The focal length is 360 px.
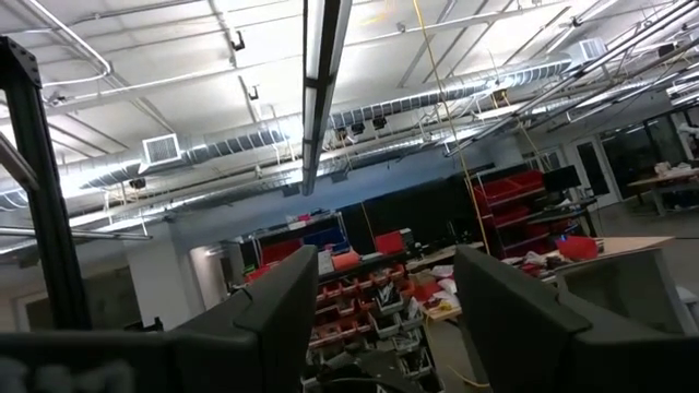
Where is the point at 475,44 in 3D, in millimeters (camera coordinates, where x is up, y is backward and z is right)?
(1732, -3936, 1397)

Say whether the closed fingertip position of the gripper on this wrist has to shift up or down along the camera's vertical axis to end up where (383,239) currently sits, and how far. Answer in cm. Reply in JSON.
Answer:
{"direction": "down", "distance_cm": 24.9}

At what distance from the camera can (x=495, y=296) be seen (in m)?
0.079

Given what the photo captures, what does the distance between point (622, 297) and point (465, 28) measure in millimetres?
2799

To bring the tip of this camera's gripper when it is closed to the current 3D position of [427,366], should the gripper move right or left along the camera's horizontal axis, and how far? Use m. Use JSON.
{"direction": "right", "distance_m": 0.459}

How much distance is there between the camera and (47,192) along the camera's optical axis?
0.566 metres

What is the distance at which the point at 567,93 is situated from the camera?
17.520 ft

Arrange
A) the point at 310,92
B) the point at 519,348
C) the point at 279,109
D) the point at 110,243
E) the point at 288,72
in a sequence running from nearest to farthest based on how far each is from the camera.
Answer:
1. the point at 519,348
2. the point at 310,92
3. the point at 288,72
4. the point at 279,109
5. the point at 110,243

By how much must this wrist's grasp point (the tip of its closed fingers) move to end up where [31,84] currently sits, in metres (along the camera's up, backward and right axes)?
(0.209, -0.474, -0.544)

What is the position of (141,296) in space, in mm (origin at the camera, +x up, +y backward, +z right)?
(-1382, -4956, -2962)

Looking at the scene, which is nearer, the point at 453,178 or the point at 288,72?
the point at 288,72

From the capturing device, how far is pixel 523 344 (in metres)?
0.069

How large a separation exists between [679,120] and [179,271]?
312.38 inches

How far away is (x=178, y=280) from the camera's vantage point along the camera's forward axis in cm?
505.2

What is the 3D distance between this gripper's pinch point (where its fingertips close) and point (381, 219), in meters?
4.979

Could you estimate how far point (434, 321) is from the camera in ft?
7.229

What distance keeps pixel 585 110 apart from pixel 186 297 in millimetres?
6691

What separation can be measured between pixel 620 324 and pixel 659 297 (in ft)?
8.355

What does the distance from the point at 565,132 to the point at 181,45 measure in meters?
5.456

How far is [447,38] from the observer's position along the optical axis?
368.4 cm

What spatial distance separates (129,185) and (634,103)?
7464 millimetres

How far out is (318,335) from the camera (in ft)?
7.198

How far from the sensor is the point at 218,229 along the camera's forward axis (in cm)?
517.3

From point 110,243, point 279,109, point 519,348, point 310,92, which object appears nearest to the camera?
point 519,348

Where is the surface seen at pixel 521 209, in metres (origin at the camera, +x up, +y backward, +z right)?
(-0.140, -4.776, 2.314)

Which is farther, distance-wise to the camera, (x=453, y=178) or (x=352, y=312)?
(x=453, y=178)

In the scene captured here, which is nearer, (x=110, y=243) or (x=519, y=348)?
(x=519, y=348)
